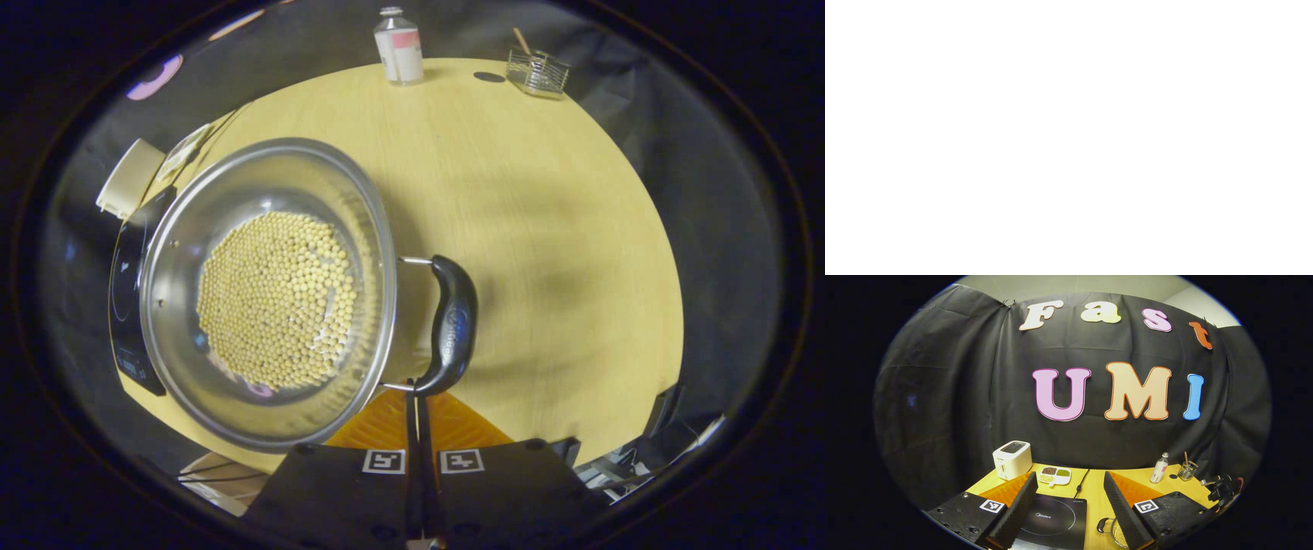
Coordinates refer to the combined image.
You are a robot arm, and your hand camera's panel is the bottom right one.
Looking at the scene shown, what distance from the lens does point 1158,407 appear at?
1.882 feet

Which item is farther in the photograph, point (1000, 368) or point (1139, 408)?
point (1000, 368)

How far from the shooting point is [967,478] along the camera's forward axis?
0.525m

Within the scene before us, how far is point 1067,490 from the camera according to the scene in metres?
0.505

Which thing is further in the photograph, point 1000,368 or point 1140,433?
point 1000,368

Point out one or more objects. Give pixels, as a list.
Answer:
- cooktop [1054,523]

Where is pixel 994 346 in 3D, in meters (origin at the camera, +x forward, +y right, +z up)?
(0.693, -0.499, 0.500)

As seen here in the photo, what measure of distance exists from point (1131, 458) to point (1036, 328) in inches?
40.21

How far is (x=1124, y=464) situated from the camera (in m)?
0.672

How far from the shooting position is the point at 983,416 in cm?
70.0

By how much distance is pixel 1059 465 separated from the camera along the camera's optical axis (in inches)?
29.35

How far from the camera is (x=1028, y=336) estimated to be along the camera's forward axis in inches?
26.32

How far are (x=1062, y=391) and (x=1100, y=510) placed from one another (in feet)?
2.079

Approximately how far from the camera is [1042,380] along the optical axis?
687mm

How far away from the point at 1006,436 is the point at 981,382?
41.7 cm

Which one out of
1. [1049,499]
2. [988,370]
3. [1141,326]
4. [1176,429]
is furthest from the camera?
[988,370]

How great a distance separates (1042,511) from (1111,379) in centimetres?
67.0

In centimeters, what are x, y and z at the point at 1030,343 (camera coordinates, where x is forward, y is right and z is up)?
(67.3, -23.0, 45.5)
